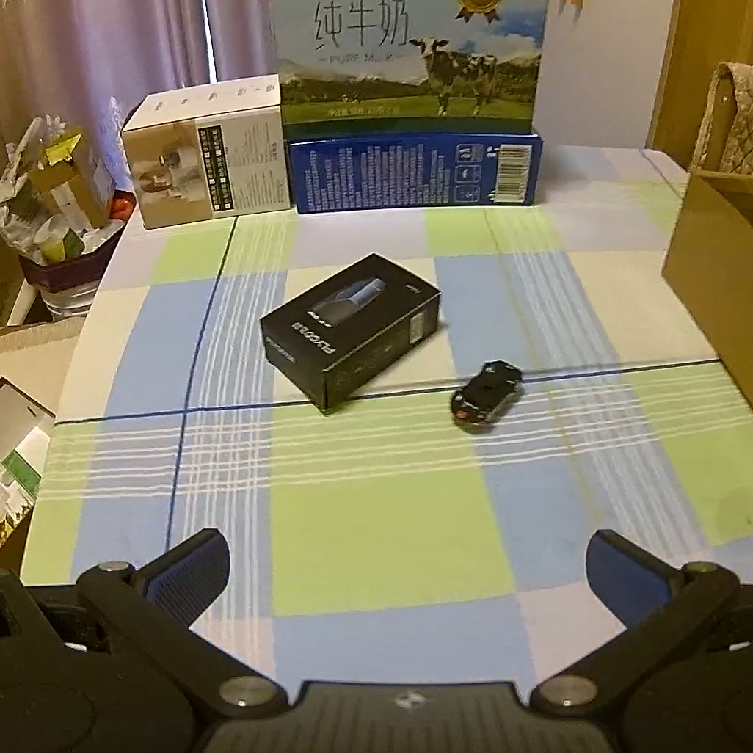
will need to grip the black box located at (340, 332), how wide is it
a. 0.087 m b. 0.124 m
a.
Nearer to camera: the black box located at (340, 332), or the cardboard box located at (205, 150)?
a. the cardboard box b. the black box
b.
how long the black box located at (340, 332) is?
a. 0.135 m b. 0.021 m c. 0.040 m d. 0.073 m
a.
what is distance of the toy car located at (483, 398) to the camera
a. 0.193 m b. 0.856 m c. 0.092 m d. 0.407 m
d.
